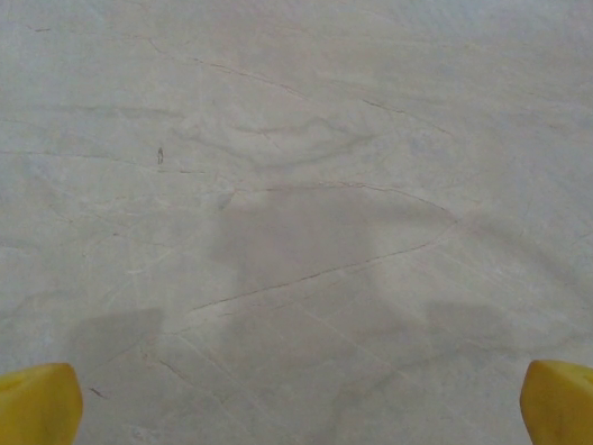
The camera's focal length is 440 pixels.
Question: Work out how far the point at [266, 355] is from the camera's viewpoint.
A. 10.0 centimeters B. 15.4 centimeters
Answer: B

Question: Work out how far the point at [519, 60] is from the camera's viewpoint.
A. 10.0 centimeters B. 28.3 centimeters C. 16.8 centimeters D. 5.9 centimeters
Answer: B

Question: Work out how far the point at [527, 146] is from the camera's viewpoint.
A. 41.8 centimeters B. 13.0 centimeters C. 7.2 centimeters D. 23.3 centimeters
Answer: D

